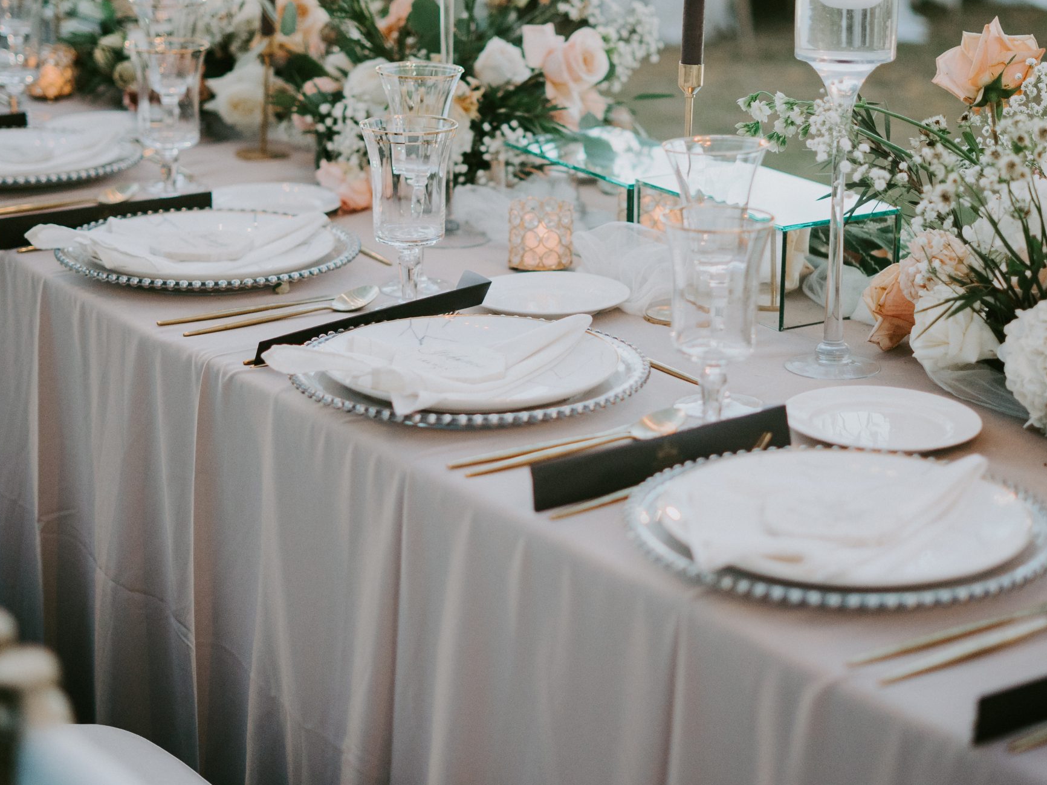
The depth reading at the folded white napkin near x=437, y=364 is 6 ft.
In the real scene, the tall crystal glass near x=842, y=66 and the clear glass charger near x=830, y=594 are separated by 2 ft, point to point.
